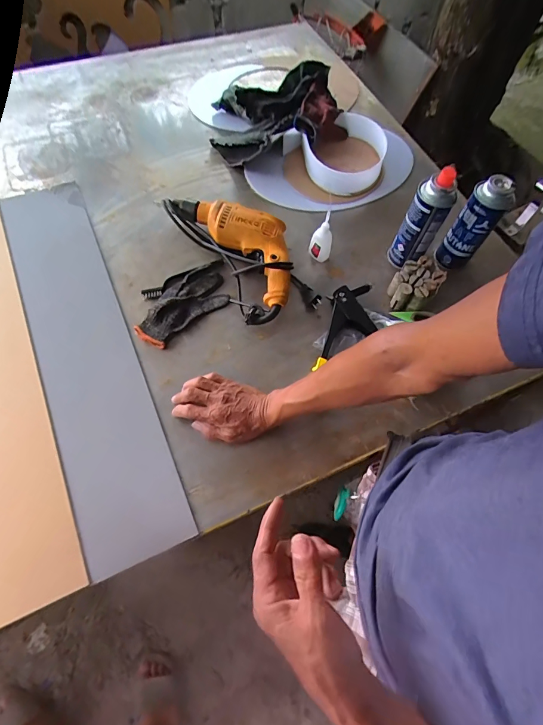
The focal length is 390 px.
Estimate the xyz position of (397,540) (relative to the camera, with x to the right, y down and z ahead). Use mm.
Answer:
(120, 169, 368)

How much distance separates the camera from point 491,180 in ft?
1.994

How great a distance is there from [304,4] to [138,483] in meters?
1.944

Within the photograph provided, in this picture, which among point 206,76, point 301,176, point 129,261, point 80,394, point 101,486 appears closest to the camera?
point 101,486

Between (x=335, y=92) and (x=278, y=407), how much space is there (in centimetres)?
89.0

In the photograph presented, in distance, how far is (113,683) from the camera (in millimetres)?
1051

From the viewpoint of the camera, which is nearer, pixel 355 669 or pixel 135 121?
pixel 355 669

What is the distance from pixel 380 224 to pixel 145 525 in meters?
0.708

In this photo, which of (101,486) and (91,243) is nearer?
(101,486)

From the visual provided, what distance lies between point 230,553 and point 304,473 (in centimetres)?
73.4

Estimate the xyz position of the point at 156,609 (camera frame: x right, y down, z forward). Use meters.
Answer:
(-0.335, 0.715, 1.116)

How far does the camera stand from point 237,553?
116.7 centimetres

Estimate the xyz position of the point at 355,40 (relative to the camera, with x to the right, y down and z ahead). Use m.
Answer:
(0.308, -1.176, 1.407)

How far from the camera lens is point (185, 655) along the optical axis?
1.081 metres

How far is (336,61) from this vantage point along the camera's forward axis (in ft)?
3.048

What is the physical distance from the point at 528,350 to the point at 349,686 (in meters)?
0.289

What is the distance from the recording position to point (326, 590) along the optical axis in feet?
1.099

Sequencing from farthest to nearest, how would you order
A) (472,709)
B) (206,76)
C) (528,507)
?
(206,76), (472,709), (528,507)

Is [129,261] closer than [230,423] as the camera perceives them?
No

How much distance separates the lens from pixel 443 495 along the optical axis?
303 mm

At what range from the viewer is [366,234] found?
79.2 centimetres

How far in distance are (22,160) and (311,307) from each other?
703 mm

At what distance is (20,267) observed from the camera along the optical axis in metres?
0.714
